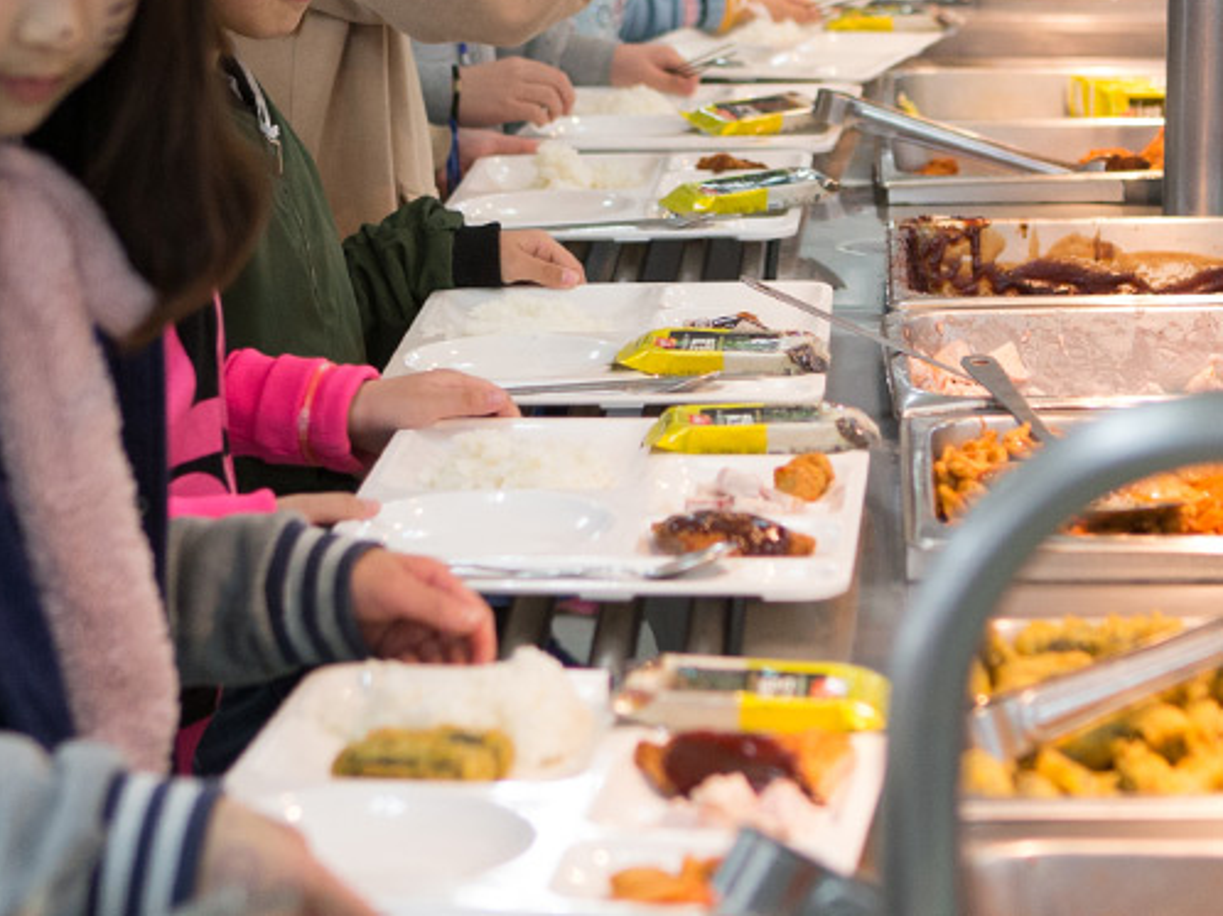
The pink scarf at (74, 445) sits 1.41 meters from the camera.
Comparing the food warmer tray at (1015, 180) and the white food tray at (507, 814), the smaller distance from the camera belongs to the white food tray.
